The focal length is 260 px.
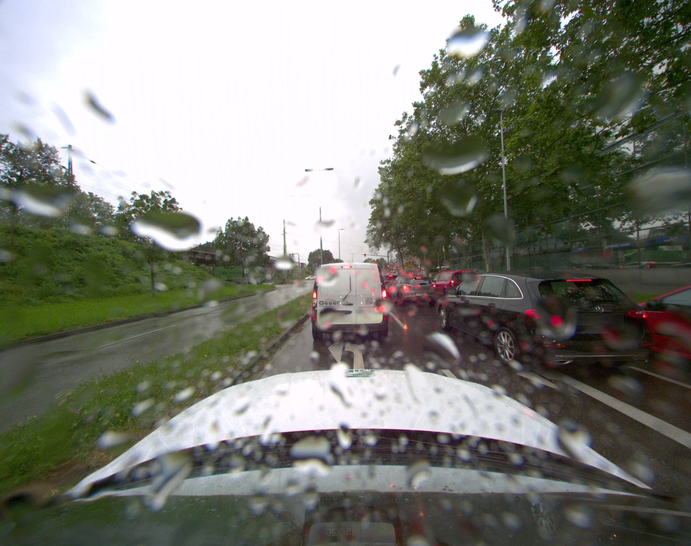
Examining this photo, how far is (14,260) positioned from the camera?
615 inches

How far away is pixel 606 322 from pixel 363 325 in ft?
12.5

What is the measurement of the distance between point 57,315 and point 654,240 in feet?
100

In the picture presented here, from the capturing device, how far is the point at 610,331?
3.55m

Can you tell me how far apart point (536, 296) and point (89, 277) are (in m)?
26.2

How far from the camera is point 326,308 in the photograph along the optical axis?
5.60 meters

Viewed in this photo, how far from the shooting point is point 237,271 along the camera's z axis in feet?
168

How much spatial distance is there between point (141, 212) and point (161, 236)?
1871mm

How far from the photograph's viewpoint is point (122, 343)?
6.84 metres

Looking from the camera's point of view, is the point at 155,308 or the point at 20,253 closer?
the point at 155,308

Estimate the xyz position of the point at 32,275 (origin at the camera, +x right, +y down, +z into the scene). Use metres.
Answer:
(-18.38, 0.24, 14.97)

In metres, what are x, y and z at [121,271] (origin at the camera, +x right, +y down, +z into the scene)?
(-19.31, 0.01, 21.82)

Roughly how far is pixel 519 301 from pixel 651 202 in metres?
28.2

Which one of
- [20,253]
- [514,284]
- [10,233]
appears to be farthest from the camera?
[10,233]

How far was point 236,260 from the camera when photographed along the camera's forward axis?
30893 millimetres

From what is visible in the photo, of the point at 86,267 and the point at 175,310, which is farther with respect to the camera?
the point at 86,267

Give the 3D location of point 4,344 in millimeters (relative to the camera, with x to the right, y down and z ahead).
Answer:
(-9477, 1978, 7082)

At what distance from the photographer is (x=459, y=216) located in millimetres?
18014

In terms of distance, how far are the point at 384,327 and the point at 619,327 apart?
359cm

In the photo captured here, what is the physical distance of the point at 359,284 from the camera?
5.61 meters

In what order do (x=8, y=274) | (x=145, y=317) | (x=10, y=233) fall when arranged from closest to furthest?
1. (x=145, y=317)
2. (x=8, y=274)
3. (x=10, y=233)

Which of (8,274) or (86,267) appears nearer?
(8,274)

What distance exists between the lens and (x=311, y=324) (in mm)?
5572
